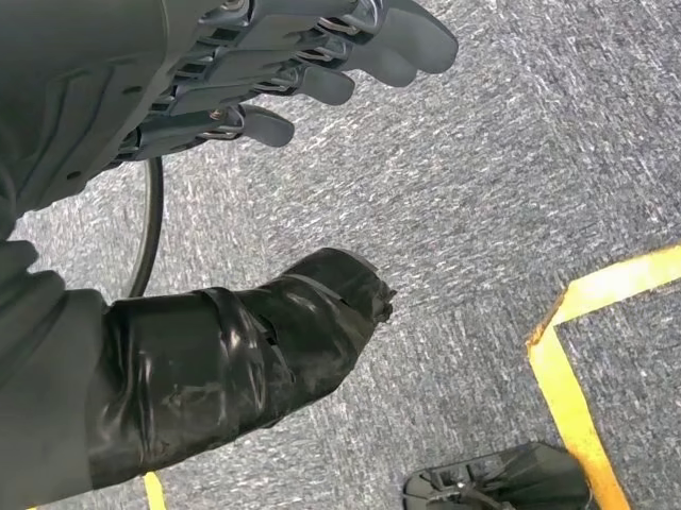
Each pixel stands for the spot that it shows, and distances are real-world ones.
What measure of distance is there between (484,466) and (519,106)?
0.913 feet

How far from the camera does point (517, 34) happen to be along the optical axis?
373mm

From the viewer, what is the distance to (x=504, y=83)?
0.373m

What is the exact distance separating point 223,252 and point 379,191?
212mm

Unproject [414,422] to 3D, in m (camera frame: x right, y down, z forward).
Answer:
(0.060, 0.136, 0.371)

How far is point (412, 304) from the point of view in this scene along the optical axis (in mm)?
389

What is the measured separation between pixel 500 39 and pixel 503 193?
0.445 feet

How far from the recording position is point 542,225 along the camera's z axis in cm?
33.8

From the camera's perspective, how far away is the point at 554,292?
326mm

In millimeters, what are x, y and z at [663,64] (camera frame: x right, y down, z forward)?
(222, -132, 308)

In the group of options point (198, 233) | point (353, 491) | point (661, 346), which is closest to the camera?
point (661, 346)

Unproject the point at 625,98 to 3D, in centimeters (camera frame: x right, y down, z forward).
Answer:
(20.2, -11.1, 31.8)

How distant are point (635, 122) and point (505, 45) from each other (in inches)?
4.93

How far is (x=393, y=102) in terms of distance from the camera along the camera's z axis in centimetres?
43.4

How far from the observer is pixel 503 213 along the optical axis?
1.169ft

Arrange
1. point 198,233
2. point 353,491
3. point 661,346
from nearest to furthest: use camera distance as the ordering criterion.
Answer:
point 661,346
point 353,491
point 198,233

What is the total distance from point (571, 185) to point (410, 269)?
0.142 metres

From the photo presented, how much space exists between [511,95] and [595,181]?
10.0cm

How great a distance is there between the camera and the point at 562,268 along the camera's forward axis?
1.068 feet

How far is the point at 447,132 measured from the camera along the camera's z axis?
1.301 feet

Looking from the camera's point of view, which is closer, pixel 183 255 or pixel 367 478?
pixel 367 478

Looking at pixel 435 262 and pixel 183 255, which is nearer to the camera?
pixel 435 262

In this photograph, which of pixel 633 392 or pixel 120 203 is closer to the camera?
pixel 633 392
